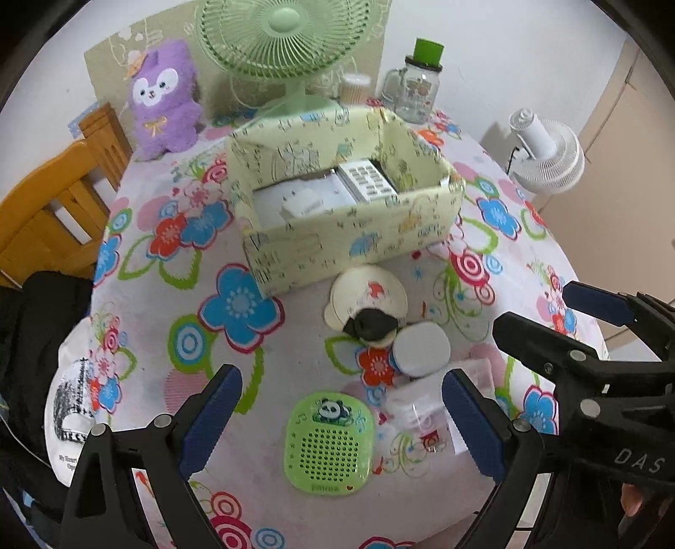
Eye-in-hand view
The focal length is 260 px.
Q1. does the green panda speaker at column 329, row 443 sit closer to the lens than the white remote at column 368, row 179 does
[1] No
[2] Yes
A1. 2

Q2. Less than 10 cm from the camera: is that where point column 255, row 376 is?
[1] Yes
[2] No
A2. 2

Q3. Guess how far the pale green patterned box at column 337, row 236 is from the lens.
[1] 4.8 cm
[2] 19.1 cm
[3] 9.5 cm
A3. 2

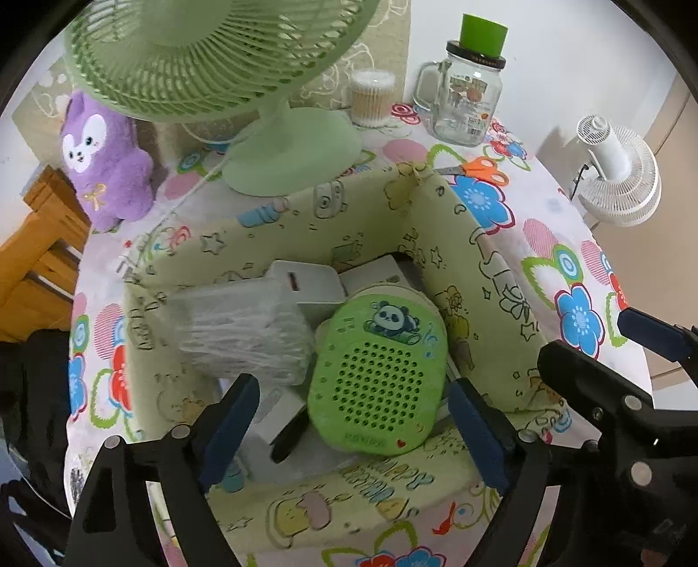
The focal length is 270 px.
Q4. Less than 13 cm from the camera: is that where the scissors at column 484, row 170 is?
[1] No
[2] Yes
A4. 1

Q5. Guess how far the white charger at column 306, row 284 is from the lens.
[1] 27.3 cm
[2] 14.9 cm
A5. 2

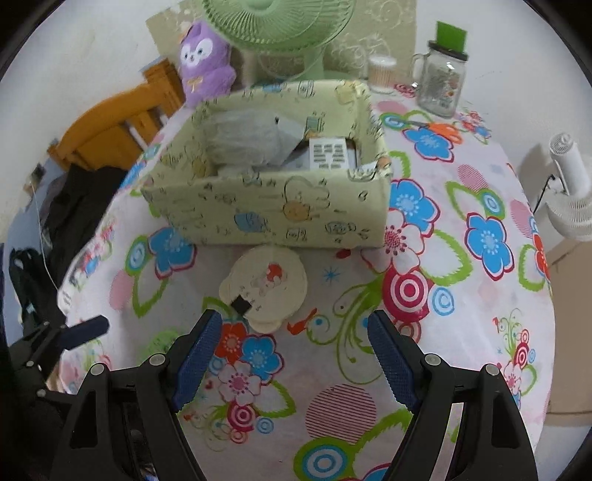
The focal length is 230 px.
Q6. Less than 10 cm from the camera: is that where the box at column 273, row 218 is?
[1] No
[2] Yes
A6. 1

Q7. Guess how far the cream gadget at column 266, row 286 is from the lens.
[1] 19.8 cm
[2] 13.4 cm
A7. 1

